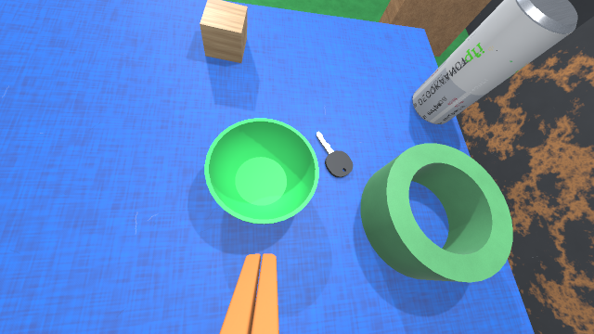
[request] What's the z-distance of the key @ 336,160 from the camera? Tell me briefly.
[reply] Approximately 0.249 m.
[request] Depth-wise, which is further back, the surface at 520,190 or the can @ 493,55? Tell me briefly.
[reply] The farther one is the surface at 520,190.
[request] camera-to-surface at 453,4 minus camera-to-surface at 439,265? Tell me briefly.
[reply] 1.098 m.
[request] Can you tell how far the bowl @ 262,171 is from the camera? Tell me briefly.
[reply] The depth is 0.229 m.
